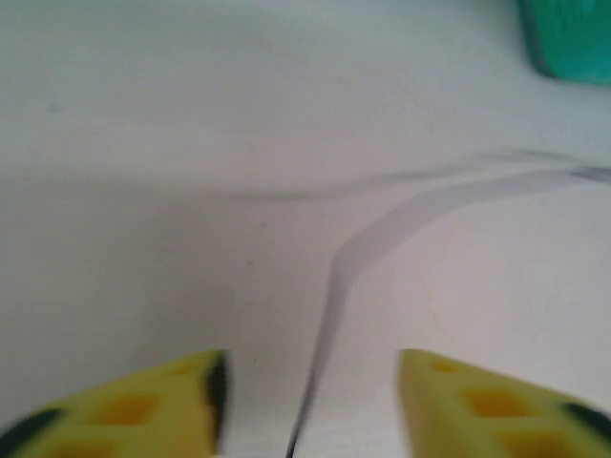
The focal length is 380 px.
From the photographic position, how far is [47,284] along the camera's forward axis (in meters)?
0.13

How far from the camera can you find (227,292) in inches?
5.56

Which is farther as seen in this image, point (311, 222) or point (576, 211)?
point (576, 211)

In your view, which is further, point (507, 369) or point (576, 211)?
point (576, 211)

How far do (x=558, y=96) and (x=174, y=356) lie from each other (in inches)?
9.51

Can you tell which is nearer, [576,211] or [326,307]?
[326,307]

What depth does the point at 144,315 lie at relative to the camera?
132mm

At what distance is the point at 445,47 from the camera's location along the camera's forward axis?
0.20 m

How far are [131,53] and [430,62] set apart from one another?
14.2 centimetres

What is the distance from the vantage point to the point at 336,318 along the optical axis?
15.1 cm

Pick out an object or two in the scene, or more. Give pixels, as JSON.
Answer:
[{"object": "blurred dark cable", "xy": [329, 305]}]

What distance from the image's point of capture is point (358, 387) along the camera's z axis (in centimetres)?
14.7

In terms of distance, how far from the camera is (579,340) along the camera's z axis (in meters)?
0.18

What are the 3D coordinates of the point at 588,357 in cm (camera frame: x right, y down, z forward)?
(13.8, 6.3, 18.1)

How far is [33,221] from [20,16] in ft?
0.27

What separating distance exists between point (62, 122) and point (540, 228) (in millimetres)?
220

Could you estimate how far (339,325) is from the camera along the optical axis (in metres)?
0.15

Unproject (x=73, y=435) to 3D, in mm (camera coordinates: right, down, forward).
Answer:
(-37, 33, 59)
